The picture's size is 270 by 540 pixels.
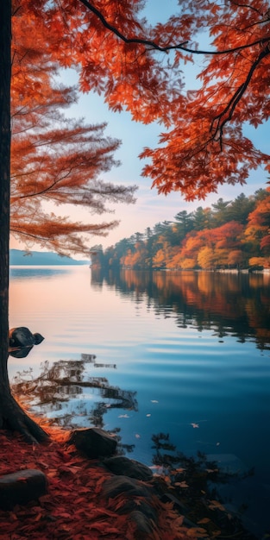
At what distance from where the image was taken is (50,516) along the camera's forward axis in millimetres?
3309

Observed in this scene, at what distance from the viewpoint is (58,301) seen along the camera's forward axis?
109 feet

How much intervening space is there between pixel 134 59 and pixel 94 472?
21.7 feet

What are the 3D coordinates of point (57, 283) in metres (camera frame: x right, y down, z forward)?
(-14.04, 2.42, 64.44)

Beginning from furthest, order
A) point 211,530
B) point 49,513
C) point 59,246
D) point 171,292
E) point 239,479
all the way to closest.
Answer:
point 171,292
point 59,246
point 239,479
point 211,530
point 49,513

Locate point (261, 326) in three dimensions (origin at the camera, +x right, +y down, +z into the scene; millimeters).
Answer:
(6495, 2894, 18250)

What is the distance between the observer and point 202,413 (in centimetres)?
759

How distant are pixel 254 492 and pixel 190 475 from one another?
882 mm

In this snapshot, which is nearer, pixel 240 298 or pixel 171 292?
pixel 240 298

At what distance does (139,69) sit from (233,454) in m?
6.93

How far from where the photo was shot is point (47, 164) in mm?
10203

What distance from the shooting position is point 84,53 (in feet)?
21.7

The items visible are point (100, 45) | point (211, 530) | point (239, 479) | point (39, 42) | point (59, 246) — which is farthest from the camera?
point (59, 246)

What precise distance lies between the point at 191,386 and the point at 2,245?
22.1ft

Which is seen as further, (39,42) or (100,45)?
(39,42)

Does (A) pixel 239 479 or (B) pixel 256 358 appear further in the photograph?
(B) pixel 256 358

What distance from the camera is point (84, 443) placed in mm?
5027

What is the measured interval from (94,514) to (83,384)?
20.6 ft

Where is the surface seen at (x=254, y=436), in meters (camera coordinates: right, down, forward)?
(2.17, 3.03, 6.50)

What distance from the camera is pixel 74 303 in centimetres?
3200

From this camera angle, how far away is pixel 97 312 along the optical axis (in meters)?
25.8

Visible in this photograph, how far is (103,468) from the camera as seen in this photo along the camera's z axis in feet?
15.3

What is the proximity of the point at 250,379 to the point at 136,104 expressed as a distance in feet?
25.3
